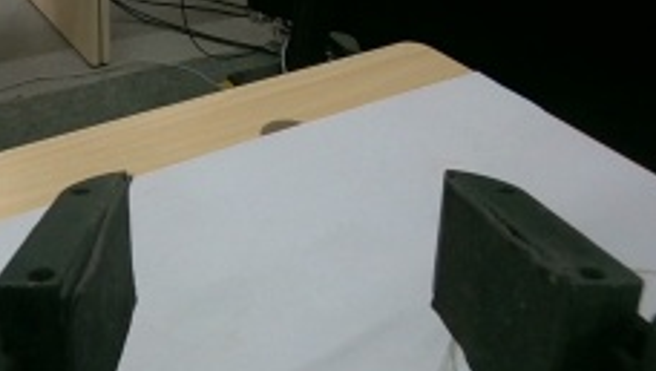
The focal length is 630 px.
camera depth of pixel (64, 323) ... 7 centimetres
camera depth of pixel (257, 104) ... 54 centimetres
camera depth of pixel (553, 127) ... 57 centimetres
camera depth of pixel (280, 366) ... 32 centimetres
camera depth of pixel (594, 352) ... 8 centimetres
